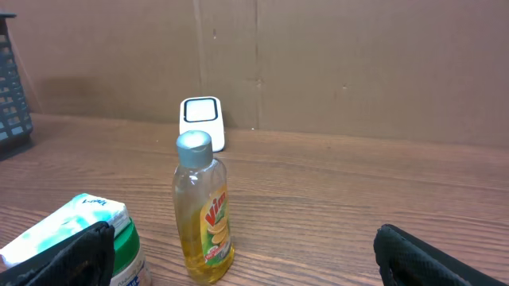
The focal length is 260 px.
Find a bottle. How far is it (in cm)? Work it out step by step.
Pixel: (200, 194)
Edge pixels: (175, 209), (228, 204)
Apparent size = √((228 - 175)² + (209 - 204)²) = 53 px
Real size ≈ 5.1 cm
Distance from the camera = focal length × real size / apparent size = 260 × 5.1 / 53 = 25.0 cm
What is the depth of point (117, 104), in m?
0.748
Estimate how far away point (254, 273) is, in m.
0.286
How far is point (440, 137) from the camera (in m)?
0.554
